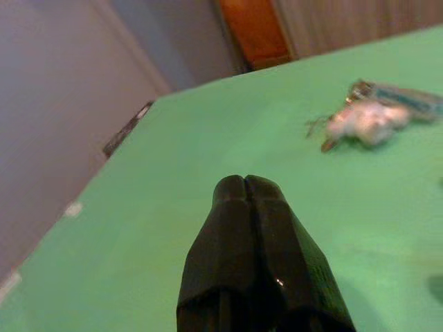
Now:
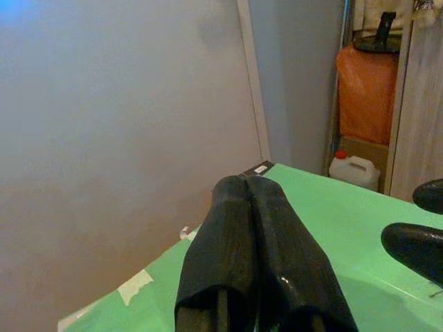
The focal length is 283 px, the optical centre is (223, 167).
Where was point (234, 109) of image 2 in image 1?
[118, 73]
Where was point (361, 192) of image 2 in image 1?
[233, 83]
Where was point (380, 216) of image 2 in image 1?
[250, 94]
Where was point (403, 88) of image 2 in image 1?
out of view
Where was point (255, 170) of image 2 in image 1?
[138, 115]
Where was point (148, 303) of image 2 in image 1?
[18, 304]
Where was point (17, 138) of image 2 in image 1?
out of view
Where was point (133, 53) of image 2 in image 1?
out of view
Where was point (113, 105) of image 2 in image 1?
out of view
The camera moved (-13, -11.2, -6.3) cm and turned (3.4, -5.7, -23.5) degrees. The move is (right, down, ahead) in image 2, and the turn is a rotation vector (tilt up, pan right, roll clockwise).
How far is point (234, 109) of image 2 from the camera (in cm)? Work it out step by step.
Same point in image 1: (118, 73)
Lens distortion: small
Without the rotation = (118, 73) rotated by (-3.4, 5.7, 23.5) degrees = (190, 66)
Shift in x = 190 − 234 = -44 px
Pixels from centre = 190 − 223 = -33 px
Depth = (focal length × move right − pixels from centre × move ahead) / shift = (283 × (-13) − (-33) × (-6.3)) / (-44) = (-3679 − 207.9) / (-44) = -3886.9 / (-44) = 88.3 cm
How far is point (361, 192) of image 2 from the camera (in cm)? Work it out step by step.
Same point in image 1: (233, 83)
Lens distortion: small
Without the rotation = (233, 83) rotated by (-3.4, 5.7, 23.5) degrees = (290, 116)
Shift in y = 116 − 192 = -76 px
Pixels from centre = 116 − 167 = -51 px
Depth = (focal length × move down − pixels from centre × move ahead) / shift = (283 × (-11.2) − (-51) × (-6.3)) / (-76) = (-3169.6 − 321.3) / (-76) = -3490.9 / (-76) = 45.9 cm
